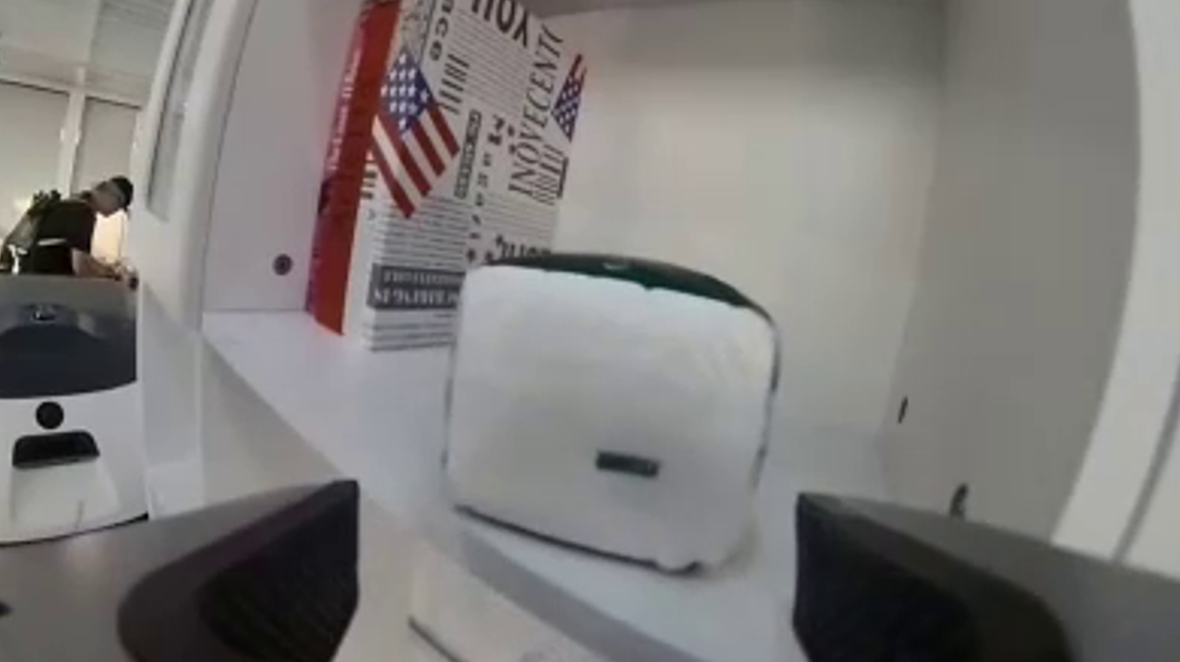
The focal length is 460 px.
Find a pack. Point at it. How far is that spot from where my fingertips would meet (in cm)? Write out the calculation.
Where the fingertips would meet: at (553, 494), depth ≈ 10.7 cm
Pack: at (615, 406), depth ≈ 11.5 cm
Forward = object depth − fingertip depth = 11.5 − 10.7 = 0.8 cm
Right of the fingertips ≈ 1.6 cm
Down from the fingertips ≈ -2.0 cm
Distance = √(forward² + right² + down²) = √(0.8² + 1.6² + (-2.0)²) = 2.7 cm
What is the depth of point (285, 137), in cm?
28.3
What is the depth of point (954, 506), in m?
0.108
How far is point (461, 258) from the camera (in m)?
0.314
